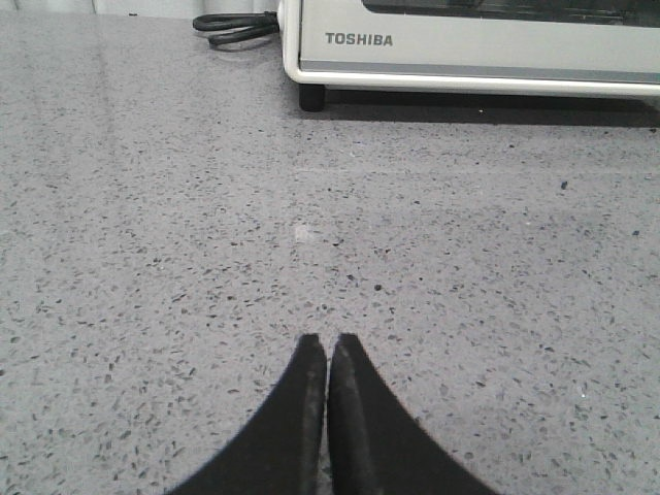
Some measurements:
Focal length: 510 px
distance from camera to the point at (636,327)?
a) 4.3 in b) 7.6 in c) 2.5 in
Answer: b)
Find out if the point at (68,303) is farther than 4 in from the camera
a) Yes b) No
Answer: a)
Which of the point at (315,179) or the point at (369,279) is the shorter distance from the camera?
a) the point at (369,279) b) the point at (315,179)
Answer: a)
